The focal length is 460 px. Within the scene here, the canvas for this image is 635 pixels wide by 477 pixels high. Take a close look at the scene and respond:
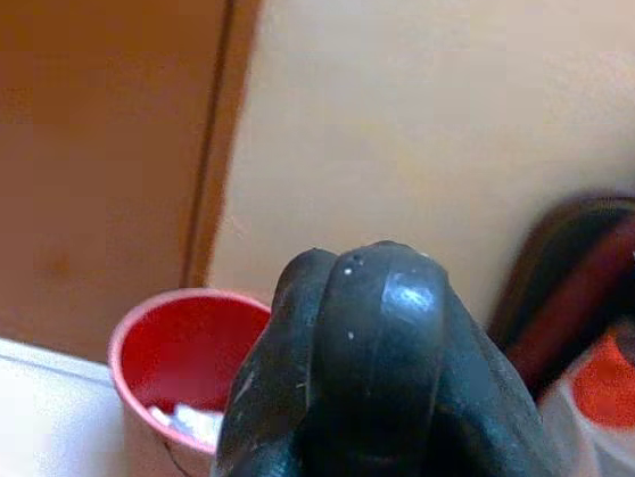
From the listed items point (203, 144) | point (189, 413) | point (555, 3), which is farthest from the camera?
point (189, 413)

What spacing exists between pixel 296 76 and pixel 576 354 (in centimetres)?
47.7

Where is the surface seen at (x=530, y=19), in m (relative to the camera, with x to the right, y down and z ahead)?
(0.236, -0.241, 0.503)

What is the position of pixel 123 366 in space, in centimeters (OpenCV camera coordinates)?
(-25.4, 16.7, 60.1)

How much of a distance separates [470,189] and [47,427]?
29.95 inches

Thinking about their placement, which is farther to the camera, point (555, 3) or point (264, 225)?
point (264, 225)

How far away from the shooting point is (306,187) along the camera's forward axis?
24.56 inches

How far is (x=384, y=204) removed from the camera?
0.620m

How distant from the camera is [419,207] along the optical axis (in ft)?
2.027

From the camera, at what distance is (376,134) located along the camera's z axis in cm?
57.6

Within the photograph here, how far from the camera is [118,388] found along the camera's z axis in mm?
558

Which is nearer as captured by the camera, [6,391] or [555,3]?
[555,3]

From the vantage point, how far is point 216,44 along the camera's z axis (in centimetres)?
54.0

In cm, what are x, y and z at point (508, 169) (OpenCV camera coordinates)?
(24.4, -8.9, 58.3)

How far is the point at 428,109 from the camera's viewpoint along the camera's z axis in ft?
1.823

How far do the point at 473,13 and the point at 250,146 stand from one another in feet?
1.005

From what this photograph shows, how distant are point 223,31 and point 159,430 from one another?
1.521ft

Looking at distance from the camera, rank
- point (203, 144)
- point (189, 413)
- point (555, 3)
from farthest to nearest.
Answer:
point (189, 413)
point (203, 144)
point (555, 3)

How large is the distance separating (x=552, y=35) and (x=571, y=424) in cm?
43.7

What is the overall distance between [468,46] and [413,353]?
542 mm

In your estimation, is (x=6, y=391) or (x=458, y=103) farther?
(x=6, y=391)

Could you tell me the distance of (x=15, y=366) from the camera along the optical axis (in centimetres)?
81.7

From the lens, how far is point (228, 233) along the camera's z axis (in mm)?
679
